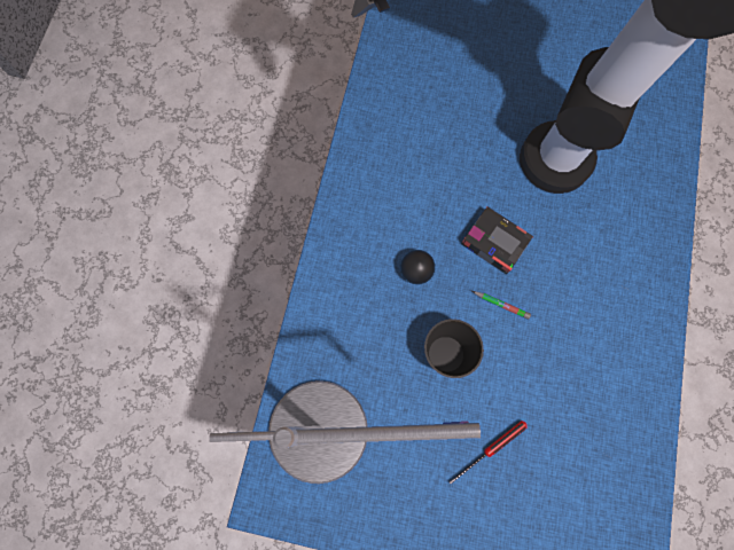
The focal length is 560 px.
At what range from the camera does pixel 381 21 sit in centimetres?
105.2

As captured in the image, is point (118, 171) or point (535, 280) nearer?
point (535, 280)

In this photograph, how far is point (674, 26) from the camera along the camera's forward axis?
1.907ft

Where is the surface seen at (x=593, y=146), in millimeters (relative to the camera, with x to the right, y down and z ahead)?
(332, -189, 814)

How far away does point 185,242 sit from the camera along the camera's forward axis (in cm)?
177.8

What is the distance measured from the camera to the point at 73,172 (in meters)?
1.832

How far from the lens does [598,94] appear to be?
74.6 centimetres

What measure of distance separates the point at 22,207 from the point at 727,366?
2287 mm

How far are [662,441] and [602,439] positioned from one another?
0.093 meters

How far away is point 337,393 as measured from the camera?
2.811ft

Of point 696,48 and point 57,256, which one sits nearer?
point 696,48

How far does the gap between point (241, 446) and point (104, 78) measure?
4.385 ft

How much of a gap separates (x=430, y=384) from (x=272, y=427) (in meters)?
0.254

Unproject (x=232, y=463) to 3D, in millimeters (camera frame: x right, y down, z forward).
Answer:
(-390, 546, 1608)

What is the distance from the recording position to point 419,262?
34.25 inches

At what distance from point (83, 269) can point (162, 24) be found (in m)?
0.928

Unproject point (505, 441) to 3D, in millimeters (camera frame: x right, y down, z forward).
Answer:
(210, 254, 844)

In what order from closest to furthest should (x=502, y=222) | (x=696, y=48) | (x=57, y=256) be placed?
(x=502, y=222), (x=696, y=48), (x=57, y=256)

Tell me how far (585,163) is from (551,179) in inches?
2.71

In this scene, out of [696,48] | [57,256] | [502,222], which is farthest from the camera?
[57,256]

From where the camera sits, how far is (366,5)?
2.592 feet

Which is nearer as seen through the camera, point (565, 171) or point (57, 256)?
point (565, 171)

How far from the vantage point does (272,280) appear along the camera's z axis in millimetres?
1753
